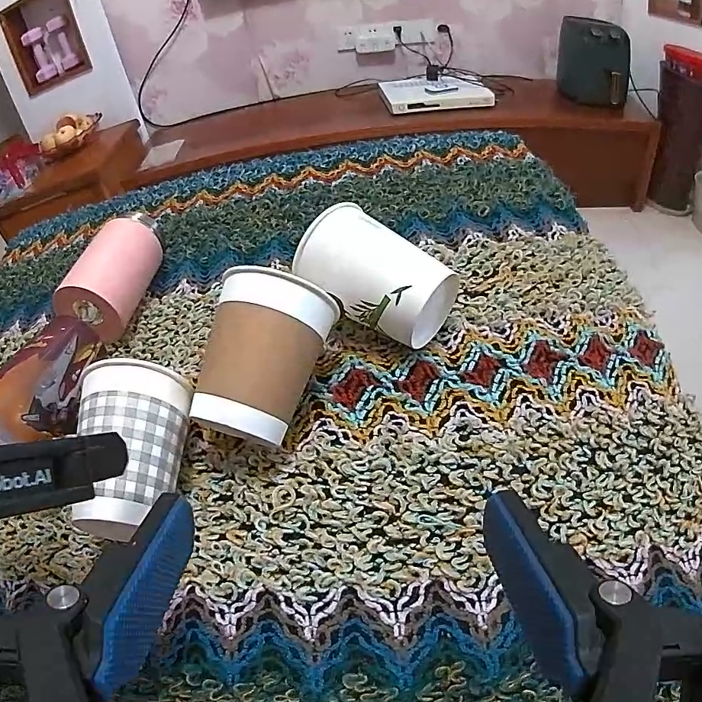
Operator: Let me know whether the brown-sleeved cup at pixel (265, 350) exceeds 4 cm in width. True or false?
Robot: True.
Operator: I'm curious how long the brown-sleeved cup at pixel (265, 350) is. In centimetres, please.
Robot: Approx. 8.6 cm.
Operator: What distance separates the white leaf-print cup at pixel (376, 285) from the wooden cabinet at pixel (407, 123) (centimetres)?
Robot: Approx. 111.8 cm.
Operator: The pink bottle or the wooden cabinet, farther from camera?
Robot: The wooden cabinet.
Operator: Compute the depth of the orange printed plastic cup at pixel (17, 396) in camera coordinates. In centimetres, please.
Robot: Approx. 23.4 cm.
